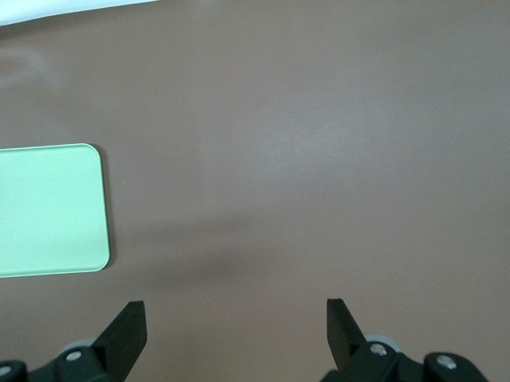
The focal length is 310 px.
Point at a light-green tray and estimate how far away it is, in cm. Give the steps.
Pixel: (53, 228)
Opposite edges: (47, 146), (55, 273)
Span in the image = √((55 - 47)² + (273 - 146)²) = 127 px
Physical span ≈ 26.6 cm
Distance = focal length · physical span / span in the image = 310 · 26.6 / 127 = 64.9 cm
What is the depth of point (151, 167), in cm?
63.4
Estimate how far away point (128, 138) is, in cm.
63.1
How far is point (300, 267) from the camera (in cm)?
64.2
